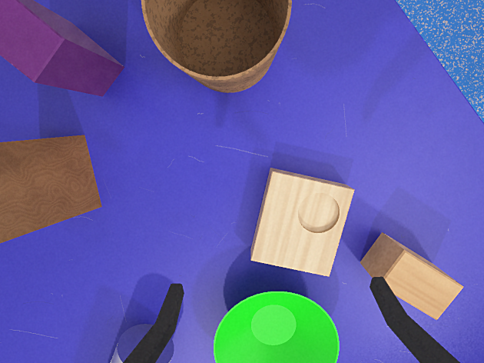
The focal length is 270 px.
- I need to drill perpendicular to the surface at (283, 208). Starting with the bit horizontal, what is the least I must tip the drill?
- about 90 deg
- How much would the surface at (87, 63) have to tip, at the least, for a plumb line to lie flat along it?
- about 0 deg
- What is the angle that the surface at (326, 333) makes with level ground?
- about 42 deg
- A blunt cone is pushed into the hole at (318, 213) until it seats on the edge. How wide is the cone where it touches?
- about 0.03 m
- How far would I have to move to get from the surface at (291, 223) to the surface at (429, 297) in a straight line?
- about 0.11 m
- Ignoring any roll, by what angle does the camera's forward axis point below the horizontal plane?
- about 78 deg
